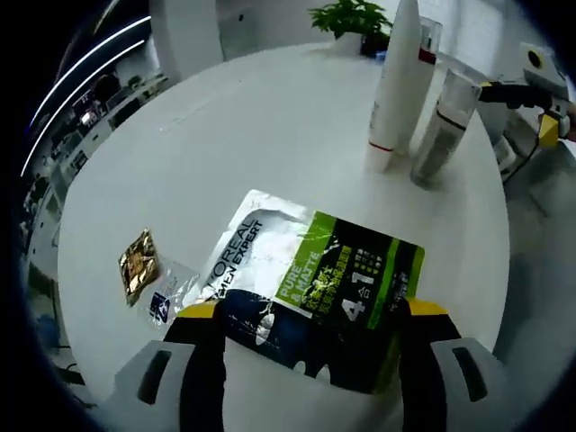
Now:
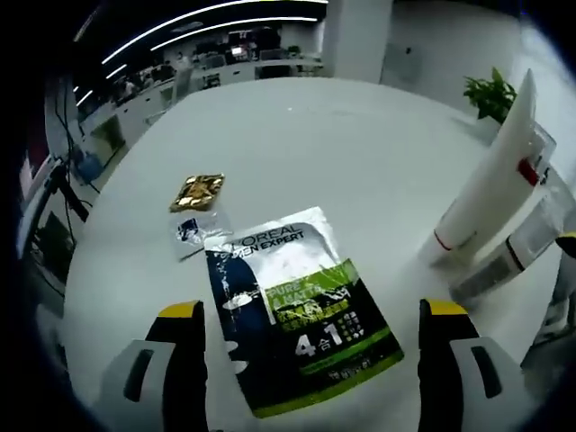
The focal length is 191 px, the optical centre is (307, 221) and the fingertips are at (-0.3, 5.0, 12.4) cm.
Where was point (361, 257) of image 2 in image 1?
[322, 202]
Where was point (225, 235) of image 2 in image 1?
[195, 282]
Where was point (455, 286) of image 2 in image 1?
[415, 174]
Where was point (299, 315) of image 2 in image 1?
[323, 289]
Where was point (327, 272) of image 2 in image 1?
[308, 236]
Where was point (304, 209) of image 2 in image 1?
[241, 201]
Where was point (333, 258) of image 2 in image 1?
[303, 222]
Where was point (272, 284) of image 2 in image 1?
[276, 286]
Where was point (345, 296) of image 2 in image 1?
[340, 243]
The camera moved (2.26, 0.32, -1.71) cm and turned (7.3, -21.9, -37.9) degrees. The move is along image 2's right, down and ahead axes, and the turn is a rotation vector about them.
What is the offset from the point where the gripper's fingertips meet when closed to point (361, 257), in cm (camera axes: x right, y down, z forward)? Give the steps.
Same point in image 1: (322, 202)
Lens distortion: small
Without the rotation = (322, 202) rotated by (-7.3, 21.9, 37.9) degrees = (398, 264)
Disparity in x = 398 − 361 = 37 px
Pixels from centre = 398 − 307 = 91 px
Depth = (focal length × move right − pixels from centre × move ahead) ÷ disparity = (191 × 2.26 − 91 × (-1.71)) ÷ 37 = (431.66 − (-155.61)) ÷ 37 = 587.27 ÷ 37 = 15.9 cm
Right of the camera ≈ 4.7 cm
Down from the camera ≈ 3.1 cm
From the fingertips = (right, down, depth) − fingertips = (4.7, 3.1, 15.9) − (-0.3, 5.0, 12.4) = (5.0, -1.9, 3.5) cm
Between the fingers? no
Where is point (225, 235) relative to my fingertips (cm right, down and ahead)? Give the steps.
Same point in image 1: (195, 282)
Lens distortion: too large to triangulate
Depth by eye ≈ 17.0 cm
Right of the camera ≈ -7.8 cm
Down from the camera ≈ 1.3 cm
From the fingertips = (right, down, depth) − fingertips = (-7.8, 1.3, 17.0) − (-0.3, 5.0, 12.4) = (-7.5, -3.7, 4.6) cm
Between the fingers? no
